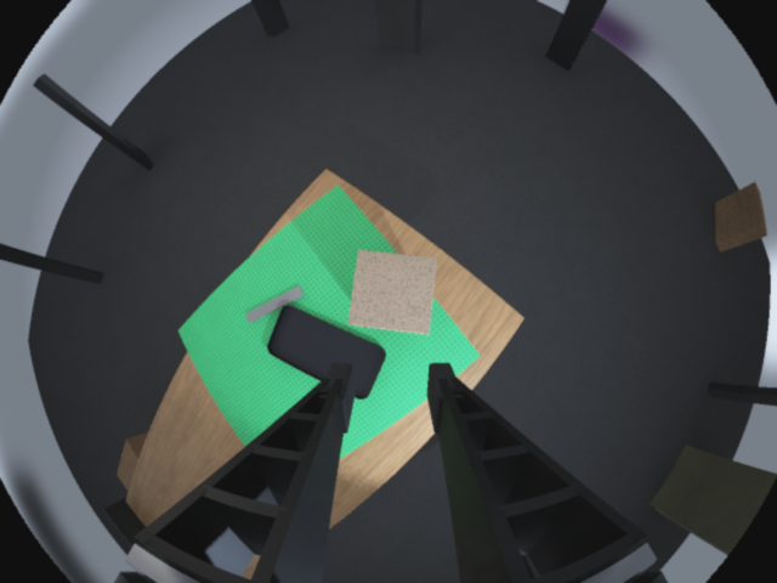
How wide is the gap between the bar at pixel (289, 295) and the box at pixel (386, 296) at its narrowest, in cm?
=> 13.4
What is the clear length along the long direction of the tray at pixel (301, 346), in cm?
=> 20.9
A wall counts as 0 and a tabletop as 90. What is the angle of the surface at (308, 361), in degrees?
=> 90
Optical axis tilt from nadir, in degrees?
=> 9
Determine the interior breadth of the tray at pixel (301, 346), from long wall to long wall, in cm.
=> 9.9
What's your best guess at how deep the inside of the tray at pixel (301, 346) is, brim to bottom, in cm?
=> 1.3
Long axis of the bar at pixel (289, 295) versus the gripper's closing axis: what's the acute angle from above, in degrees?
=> 25
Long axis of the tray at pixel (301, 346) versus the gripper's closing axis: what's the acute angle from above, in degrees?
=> 23
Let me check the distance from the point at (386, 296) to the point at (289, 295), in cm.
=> 28.2
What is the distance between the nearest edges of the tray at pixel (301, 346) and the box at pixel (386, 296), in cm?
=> 2.5
